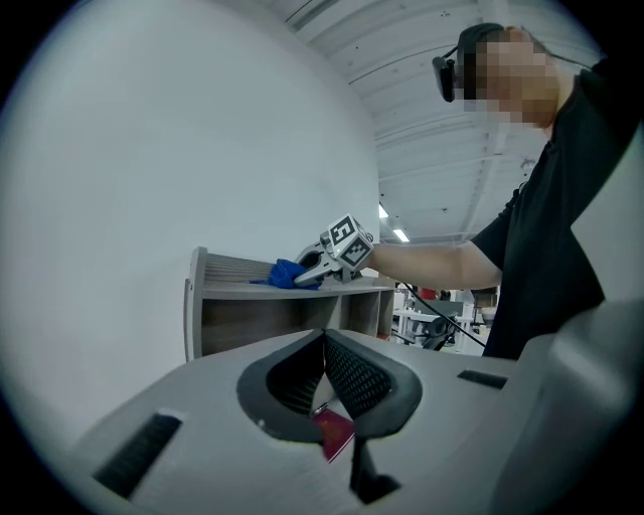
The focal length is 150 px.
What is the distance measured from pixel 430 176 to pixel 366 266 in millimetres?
2611

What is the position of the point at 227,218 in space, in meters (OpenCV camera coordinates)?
(-0.210, -0.081, 0.301)

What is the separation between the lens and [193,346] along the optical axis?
0.140m

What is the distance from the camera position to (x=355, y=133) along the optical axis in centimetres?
85.0

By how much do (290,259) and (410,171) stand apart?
81.26 inches

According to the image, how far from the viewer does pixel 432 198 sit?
8.312ft

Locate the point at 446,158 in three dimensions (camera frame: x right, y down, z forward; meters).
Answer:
(1.667, -1.308, 1.506)

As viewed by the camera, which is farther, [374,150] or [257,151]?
[374,150]

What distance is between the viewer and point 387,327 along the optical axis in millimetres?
787

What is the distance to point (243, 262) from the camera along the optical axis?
31.4cm

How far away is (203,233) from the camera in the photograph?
262 mm

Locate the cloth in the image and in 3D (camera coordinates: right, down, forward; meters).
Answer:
(287, 275), at (-0.077, 0.044, 0.323)

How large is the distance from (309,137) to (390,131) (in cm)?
151.9

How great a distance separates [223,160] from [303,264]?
31.6 cm

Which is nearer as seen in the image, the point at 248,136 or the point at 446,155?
the point at 248,136

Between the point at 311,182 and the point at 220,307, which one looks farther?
the point at 311,182

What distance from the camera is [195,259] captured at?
16.7cm

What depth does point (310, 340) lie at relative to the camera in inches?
3.72
